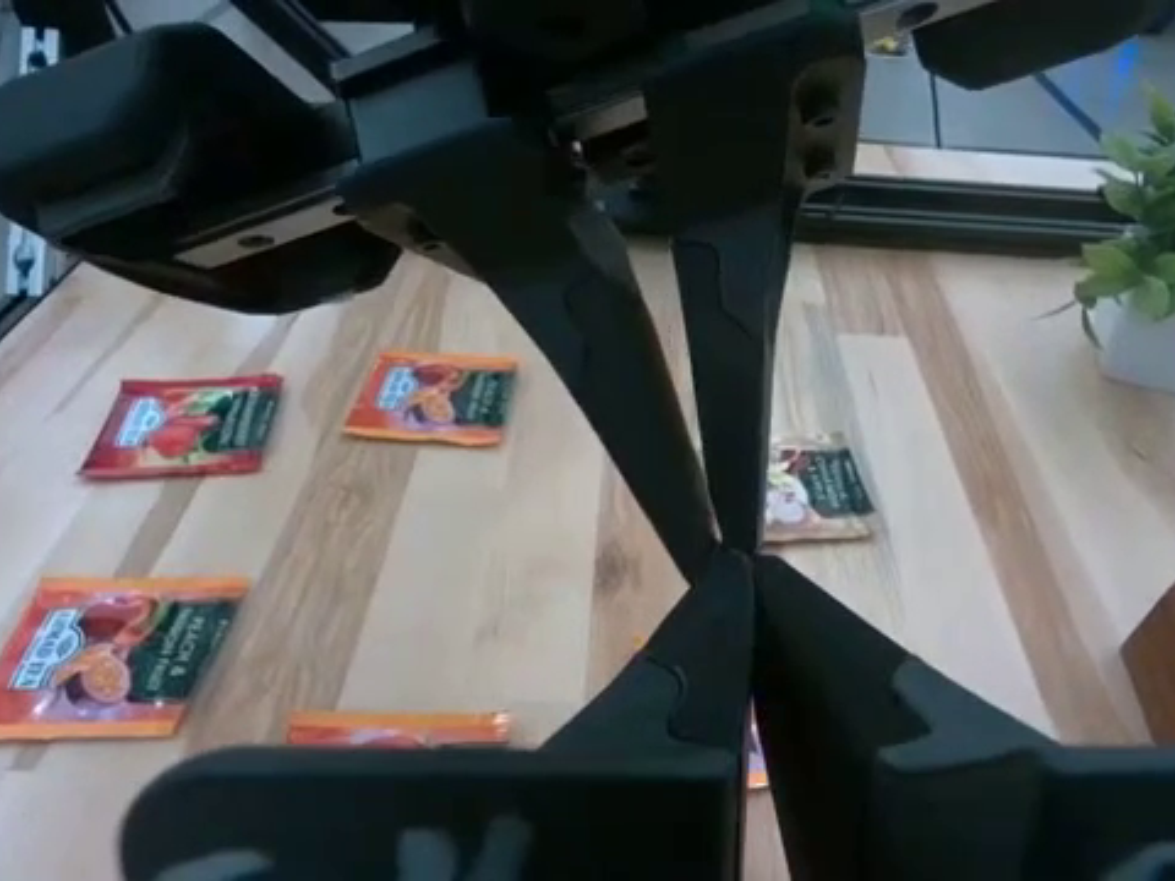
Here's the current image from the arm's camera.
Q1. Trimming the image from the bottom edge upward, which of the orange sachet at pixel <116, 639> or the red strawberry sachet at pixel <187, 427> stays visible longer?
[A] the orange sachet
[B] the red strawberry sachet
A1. [B] the red strawberry sachet

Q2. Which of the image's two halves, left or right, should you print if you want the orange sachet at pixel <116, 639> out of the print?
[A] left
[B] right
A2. [B] right

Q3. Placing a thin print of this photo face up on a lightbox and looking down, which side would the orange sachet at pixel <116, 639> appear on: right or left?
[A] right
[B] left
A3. [B] left

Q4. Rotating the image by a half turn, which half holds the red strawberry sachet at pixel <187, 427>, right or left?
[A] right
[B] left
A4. [A] right

